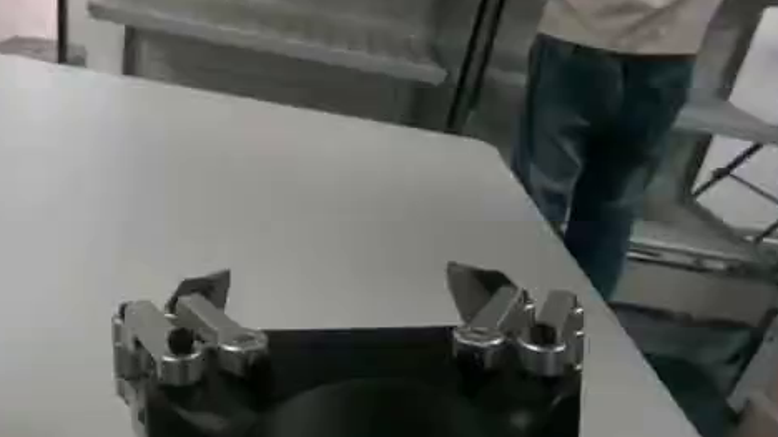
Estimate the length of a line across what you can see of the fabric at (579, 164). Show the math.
Actual size ~ 30.0 cm
Opposite edges: (514, 153), (650, 176)
Size in pixels = sqrt((650 - 514)**2 + (176 - 153)**2) = 138 px
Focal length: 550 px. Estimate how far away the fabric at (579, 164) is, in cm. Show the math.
Distance from the camera = focal length * actual size / size in pixels = 550 * 30.0 / 138 = 119.6 cm
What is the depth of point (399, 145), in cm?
65.6
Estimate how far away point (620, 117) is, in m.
1.16
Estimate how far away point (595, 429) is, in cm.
30.0
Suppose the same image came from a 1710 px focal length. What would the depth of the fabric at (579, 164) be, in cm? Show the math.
Distance from the camera = focal length * actual size / size in pixels = 1710 * 30.0 / 138 = 371.7 cm
